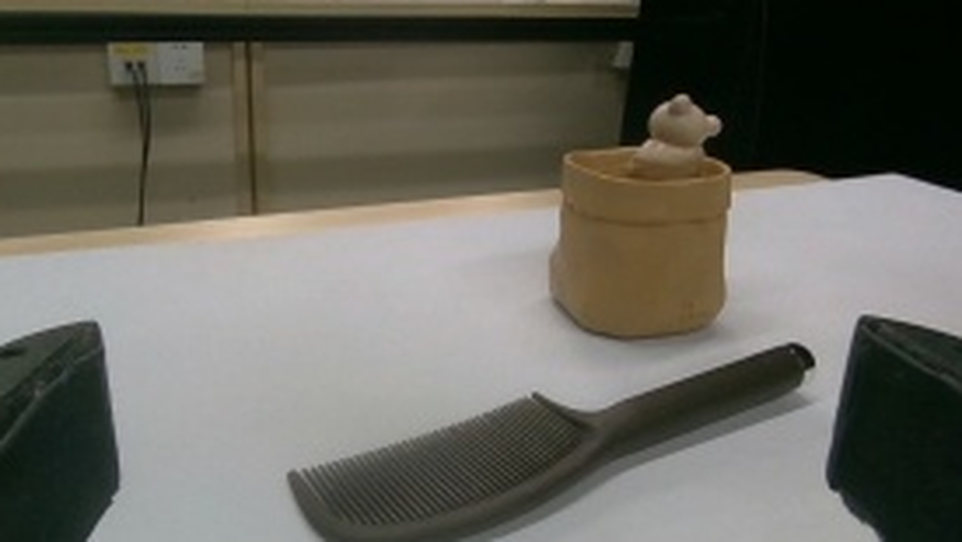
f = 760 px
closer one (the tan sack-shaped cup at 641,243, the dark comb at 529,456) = dark comb
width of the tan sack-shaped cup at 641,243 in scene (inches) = 2.9
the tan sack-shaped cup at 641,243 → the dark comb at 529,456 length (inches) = 5.0
